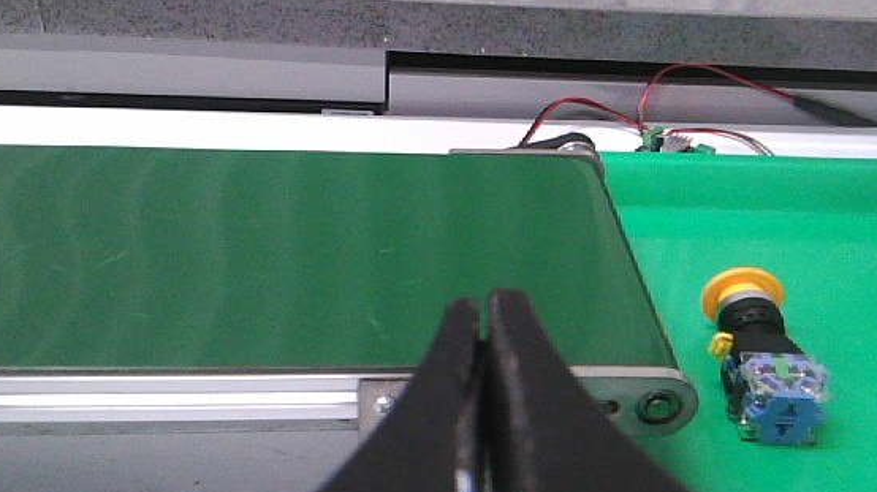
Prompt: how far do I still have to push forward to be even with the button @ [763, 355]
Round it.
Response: 18 cm.

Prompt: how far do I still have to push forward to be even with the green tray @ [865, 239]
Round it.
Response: 32 cm.

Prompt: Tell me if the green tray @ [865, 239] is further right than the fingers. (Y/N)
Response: Y.

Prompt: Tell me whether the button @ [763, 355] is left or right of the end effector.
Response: Right.

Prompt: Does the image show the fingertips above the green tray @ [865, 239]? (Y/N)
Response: N.

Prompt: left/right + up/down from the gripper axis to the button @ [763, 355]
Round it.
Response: Right by 12 cm / down by 13 cm.

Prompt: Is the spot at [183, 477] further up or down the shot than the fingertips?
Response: Down.

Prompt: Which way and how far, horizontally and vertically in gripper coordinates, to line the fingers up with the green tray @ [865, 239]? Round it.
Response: Right by 22 cm / down by 15 cm.

